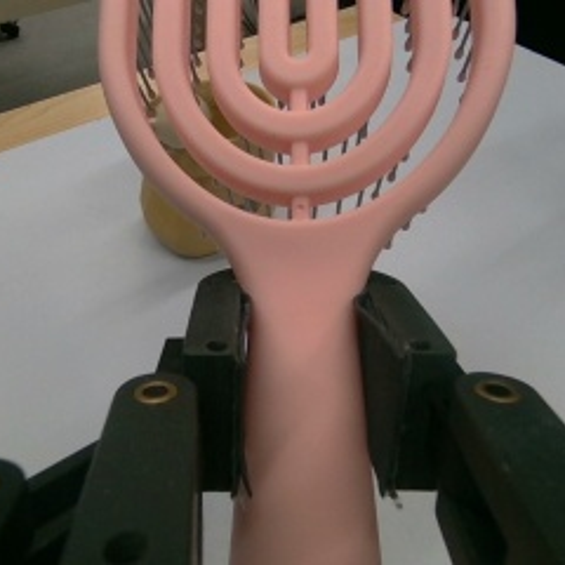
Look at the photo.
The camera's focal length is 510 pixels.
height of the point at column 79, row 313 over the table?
Its height is 0 mm.
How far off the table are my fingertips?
The drop is 136 mm.
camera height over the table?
It's 227 mm up.
